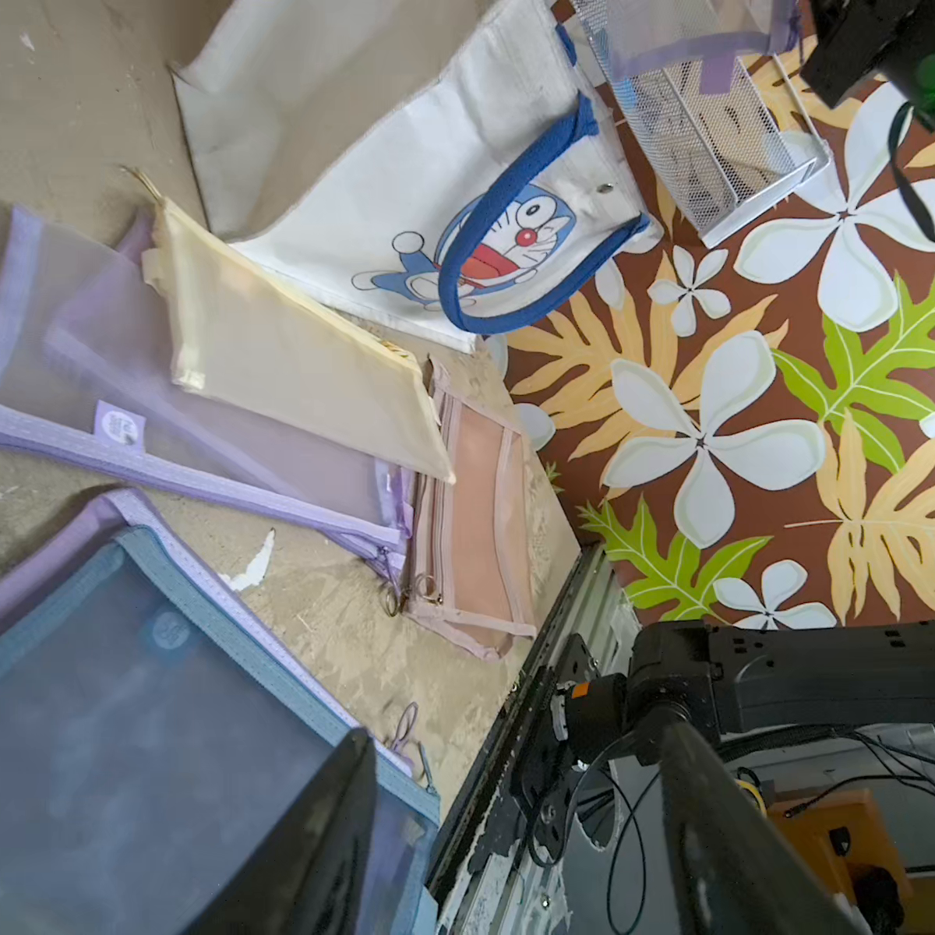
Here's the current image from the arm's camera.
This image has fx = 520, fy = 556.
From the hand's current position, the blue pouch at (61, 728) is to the left.
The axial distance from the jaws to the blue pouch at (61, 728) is 66 millimeters.
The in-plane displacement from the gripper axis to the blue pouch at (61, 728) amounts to 167 millimeters to the left and 79 millimeters down.
